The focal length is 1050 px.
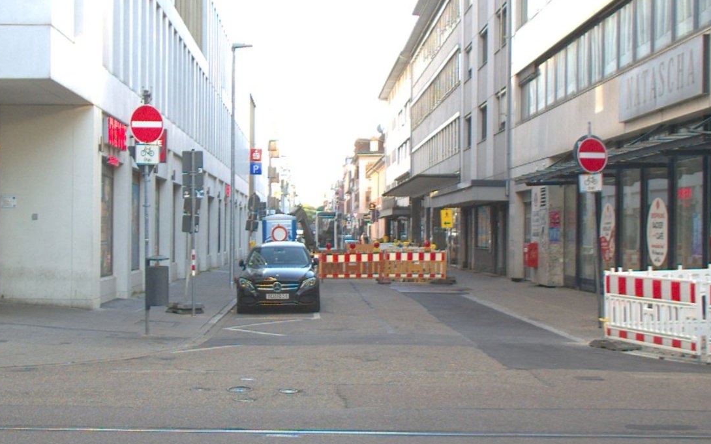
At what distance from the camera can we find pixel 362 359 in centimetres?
1346

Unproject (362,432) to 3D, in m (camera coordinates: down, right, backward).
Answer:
(1.61, 0.05, -8.44)

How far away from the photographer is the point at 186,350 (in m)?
14.8

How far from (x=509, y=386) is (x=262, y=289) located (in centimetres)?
1168

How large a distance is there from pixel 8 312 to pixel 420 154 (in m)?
52.1

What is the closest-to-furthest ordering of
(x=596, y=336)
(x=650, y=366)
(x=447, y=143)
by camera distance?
(x=650, y=366), (x=596, y=336), (x=447, y=143)

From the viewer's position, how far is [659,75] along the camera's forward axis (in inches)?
852

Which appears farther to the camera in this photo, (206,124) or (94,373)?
(206,124)

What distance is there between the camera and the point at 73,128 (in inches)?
798

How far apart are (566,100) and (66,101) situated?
14999 mm

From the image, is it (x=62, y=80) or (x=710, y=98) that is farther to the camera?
(x=710, y=98)

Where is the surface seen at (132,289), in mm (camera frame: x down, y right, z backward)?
(1610, -5589, -26084)

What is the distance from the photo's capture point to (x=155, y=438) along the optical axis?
7939 millimetres

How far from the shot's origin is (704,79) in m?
19.1

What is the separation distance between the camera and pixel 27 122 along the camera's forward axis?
2022 cm

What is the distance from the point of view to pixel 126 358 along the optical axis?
13.8m

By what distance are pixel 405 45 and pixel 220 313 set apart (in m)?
52.2

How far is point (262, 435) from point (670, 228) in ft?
54.5

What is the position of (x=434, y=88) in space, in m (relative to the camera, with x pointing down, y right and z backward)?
(-7.24, 4.48, -60.52)

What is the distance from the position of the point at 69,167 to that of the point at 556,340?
9.79m

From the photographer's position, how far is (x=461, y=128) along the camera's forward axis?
49343 mm

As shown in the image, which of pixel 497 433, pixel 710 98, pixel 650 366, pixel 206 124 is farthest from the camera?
pixel 206 124

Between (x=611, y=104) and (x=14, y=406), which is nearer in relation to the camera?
(x=14, y=406)
